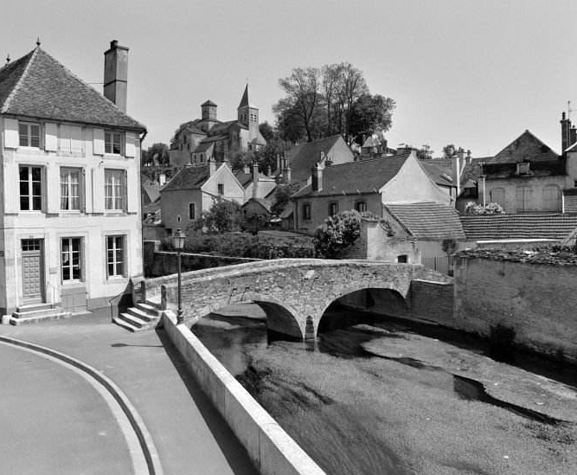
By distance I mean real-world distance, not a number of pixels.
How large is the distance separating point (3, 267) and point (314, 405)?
11.4 meters

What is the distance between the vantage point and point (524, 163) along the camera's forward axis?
3915 centimetres

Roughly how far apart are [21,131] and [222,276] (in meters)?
8.64

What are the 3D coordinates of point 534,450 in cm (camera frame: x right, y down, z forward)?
(547, 474, 1166)

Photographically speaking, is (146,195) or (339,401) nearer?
(339,401)

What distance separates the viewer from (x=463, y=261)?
2207cm

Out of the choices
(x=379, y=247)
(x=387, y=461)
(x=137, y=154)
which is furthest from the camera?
(x=379, y=247)

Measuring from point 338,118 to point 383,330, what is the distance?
153 feet

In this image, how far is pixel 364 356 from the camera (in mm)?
18890

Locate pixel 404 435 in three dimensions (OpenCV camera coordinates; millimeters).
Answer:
(2734, 4676, 12258)

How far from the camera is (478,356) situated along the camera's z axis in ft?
62.2

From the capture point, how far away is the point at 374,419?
43.3ft

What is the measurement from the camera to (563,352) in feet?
58.7

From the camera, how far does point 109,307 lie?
19547 mm

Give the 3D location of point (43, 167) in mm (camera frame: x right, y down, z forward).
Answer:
(-8762, -2507, 17946)

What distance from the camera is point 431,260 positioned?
89.0ft

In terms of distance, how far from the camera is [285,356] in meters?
18.9

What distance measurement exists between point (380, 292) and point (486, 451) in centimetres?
1408

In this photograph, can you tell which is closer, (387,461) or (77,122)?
(387,461)

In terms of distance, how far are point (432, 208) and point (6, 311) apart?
73.1 ft

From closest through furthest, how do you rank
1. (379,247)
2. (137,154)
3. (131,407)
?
(131,407)
(137,154)
(379,247)

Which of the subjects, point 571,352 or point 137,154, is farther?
point 137,154

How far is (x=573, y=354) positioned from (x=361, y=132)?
48336 millimetres
